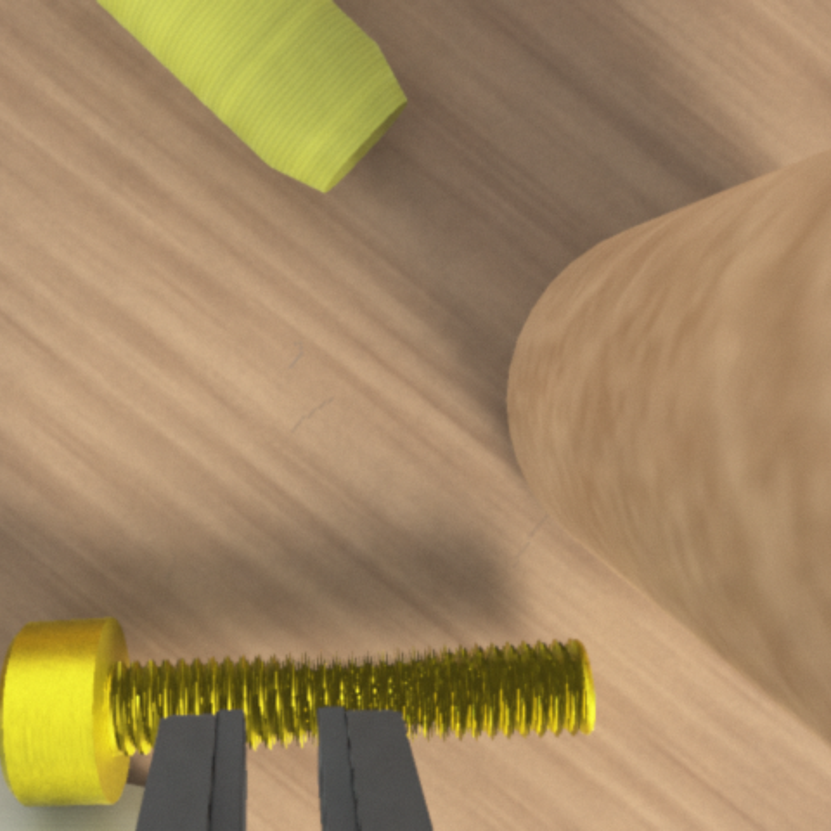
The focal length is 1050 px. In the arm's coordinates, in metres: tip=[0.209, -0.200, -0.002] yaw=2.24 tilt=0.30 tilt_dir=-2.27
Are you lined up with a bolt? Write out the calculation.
Bolt: pixel (120, 708)
Where the gripper would land: (301, 607)
Gap right in the image ≈ -0.018 m
Gap up in the image ≈ -0.007 m
Image right, in the arm's axes = (cos(yaw), sin(yaw)) = (cos(2.24), sin(2.24)) = (-0.620, 0.784)
Image up, in the arm's axes = (-sin(yaw), cos(yaw)) = (-0.784, -0.620)
Move = gap right × image right + gap up × image up = -0.018 × (-0.620, 0.784) + (-0.007) × (-0.784, -0.620) = (0.017, -0.010) m
Target = tip + move = (0.209, -0.200) + (0.017, -0.010) = (0.226, -0.210) m
Distance to move = √(0.017² + (-0.010)²) = 0.01972 m
Lined up (within 0.02 m)? 0.01972 < 0.02, so yes
